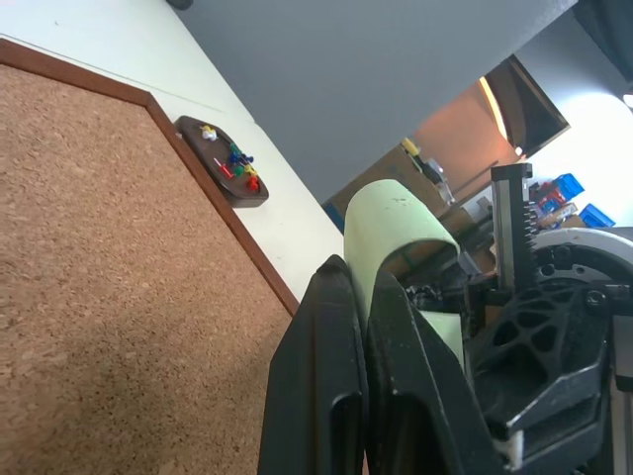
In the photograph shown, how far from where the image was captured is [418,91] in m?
0.689

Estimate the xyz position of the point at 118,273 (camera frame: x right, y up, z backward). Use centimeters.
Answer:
(-8.2, -1.4, -16.0)

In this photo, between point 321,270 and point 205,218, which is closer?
point 321,270

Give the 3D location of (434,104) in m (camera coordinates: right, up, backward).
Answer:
(0.212, 0.245, -0.691)

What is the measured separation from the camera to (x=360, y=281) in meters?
0.086

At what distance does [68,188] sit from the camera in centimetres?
16.7

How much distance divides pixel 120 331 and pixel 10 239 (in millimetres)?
48

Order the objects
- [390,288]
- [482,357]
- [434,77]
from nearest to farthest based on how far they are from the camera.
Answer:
[390,288] → [482,357] → [434,77]

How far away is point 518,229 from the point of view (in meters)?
0.129

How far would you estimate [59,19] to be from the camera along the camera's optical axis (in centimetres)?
28.1

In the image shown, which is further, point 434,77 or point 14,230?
point 434,77

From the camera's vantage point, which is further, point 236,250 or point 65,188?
point 236,250

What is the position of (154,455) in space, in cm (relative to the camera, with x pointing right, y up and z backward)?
(-5.2, -7.0, -12.5)

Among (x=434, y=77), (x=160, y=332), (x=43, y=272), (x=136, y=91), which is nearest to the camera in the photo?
(x=43, y=272)

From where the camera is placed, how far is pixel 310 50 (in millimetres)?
691

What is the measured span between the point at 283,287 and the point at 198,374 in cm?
12.2

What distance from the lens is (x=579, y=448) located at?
87mm

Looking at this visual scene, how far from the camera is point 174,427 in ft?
0.449

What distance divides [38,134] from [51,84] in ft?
0.162

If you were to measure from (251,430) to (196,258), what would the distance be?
9.3 cm

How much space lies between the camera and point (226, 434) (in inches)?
6.06

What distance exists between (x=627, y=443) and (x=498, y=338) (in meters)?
0.042

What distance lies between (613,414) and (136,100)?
0.990ft
